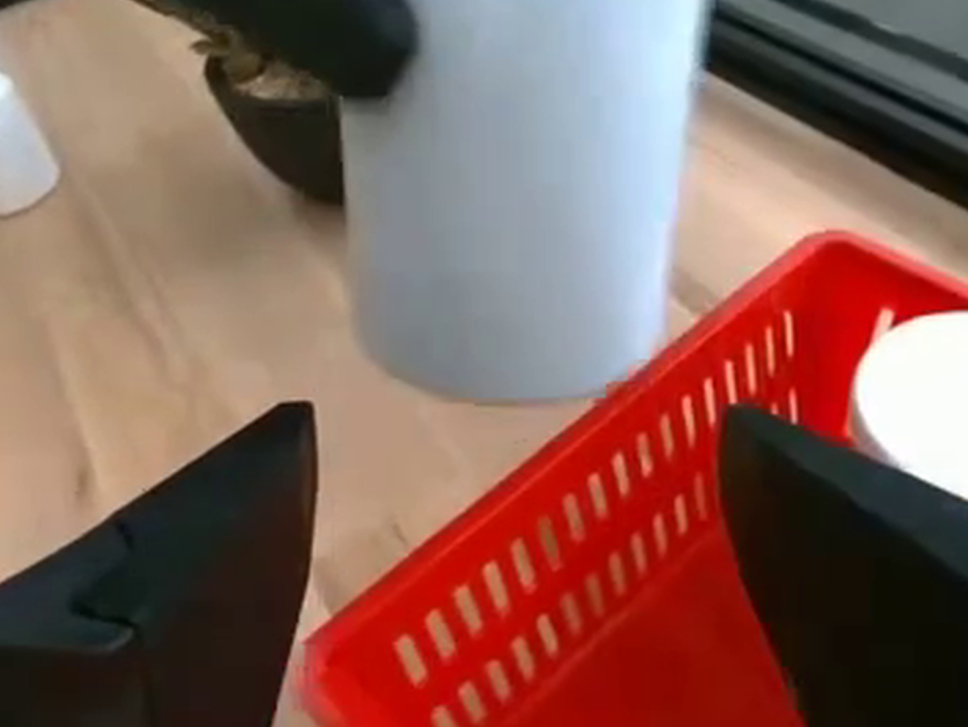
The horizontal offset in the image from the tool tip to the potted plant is 7 cm left.
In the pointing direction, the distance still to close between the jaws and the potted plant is 20 cm.
